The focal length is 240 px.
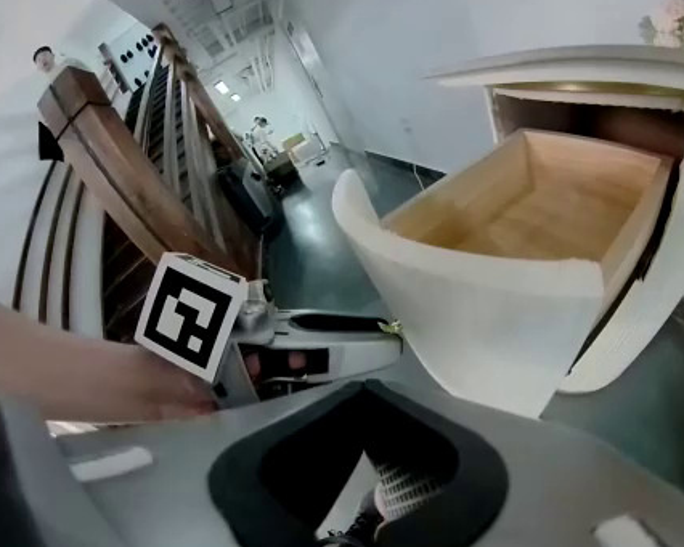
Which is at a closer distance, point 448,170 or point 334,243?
point 448,170

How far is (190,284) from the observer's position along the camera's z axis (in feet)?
0.487

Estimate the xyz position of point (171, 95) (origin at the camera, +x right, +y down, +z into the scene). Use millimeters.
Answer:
(-1141, -1134, 1183)

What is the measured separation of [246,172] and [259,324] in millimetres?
2112

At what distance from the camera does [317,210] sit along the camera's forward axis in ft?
7.037

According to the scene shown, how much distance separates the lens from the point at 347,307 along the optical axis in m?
1.153

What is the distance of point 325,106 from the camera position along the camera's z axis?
3024mm

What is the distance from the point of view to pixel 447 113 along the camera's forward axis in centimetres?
99.9

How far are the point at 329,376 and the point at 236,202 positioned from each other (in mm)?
1967

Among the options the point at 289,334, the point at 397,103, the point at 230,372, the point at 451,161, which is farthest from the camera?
the point at 397,103

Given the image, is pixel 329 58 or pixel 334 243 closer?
pixel 334 243

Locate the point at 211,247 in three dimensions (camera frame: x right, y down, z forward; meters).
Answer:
(-0.460, -0.086, 0.802)

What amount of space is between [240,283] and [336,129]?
3795 millimetres

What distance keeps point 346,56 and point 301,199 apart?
1480 mm

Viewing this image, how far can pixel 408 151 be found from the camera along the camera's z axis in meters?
1.648

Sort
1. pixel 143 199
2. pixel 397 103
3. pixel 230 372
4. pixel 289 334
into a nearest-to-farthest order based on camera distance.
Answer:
1. pixel 230 372
2. pixel 289 334
3. pixel 143 199
4. pixel 397 103

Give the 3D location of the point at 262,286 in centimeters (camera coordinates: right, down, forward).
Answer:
(-7.2, 1.2, 21.7)

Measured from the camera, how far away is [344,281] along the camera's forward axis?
129.6 cm

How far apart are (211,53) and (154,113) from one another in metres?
2.980

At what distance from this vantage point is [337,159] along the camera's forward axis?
309.7cm

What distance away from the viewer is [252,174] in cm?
205.1

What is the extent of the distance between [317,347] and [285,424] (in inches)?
4.30
